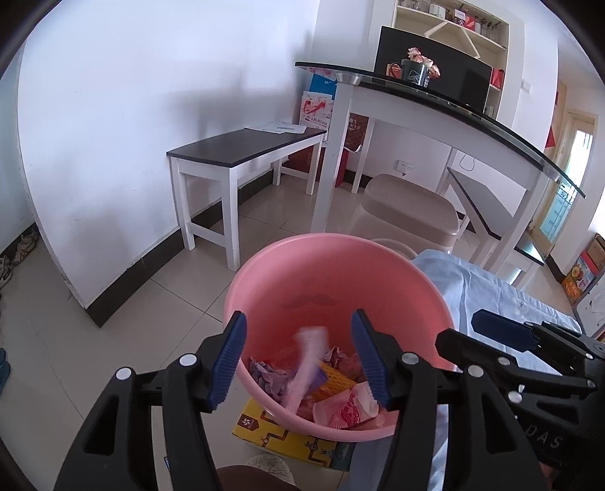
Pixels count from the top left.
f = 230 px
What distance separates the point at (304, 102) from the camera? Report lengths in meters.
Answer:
Around 1.404 m.
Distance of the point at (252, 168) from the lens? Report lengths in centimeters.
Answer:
76.4 cm from the camera.
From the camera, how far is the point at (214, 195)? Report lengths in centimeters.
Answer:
Its depth is about 109.1 cm.
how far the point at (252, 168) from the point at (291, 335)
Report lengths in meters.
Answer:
Looks like 0.617 m.
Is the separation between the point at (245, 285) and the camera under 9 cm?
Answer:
no
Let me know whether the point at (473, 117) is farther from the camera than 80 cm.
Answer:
no
